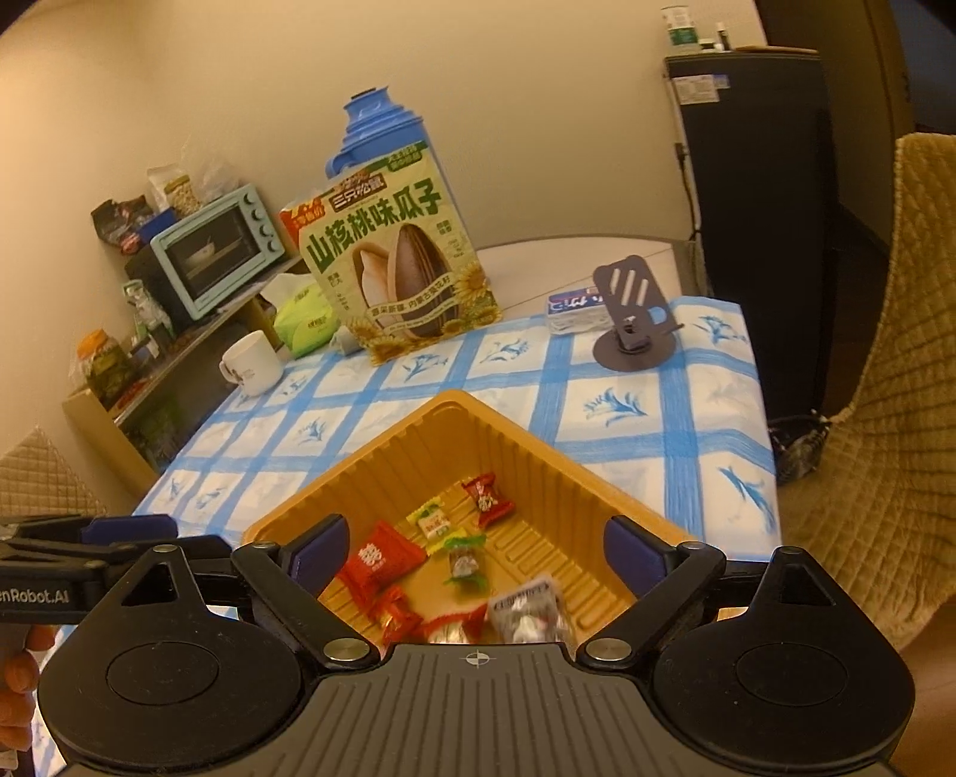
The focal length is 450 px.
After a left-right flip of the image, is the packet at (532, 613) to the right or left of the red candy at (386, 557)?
Left.
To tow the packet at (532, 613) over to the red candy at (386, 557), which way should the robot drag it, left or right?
Left.
